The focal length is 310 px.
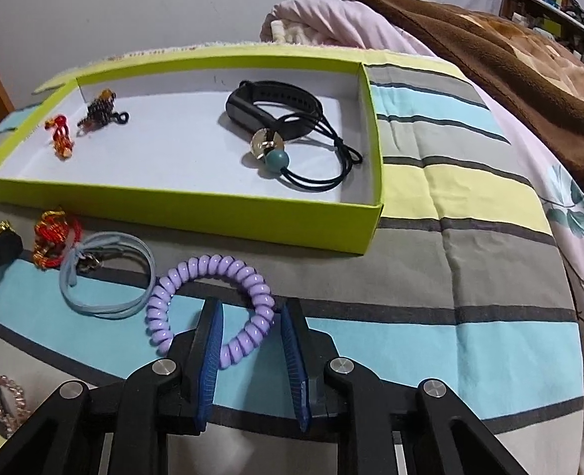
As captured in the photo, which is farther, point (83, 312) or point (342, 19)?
point (342, 19)

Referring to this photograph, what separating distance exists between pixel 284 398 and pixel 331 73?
21.5 centimetres

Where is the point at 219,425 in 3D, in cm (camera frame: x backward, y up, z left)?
(-9.8, -7.1, 2.5)

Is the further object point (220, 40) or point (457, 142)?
point (220, 40)

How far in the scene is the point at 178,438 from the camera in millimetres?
93

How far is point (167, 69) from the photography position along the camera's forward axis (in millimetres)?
220

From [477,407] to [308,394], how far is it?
0.281 feet

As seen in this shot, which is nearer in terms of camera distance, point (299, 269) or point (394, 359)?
point (394, 359)

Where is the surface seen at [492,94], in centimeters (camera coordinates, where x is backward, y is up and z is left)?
(-35.2, 20.5, -30.9)

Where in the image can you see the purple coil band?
[262,300]

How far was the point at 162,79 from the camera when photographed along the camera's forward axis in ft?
0.744

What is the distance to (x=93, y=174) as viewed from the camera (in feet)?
0.572

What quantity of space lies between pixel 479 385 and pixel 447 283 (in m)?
0.050

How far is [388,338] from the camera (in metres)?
0.118

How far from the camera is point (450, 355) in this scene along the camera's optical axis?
0.112 meters

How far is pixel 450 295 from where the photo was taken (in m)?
0.128

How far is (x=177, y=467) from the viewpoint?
0.281 ft

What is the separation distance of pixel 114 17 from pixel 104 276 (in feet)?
3.941
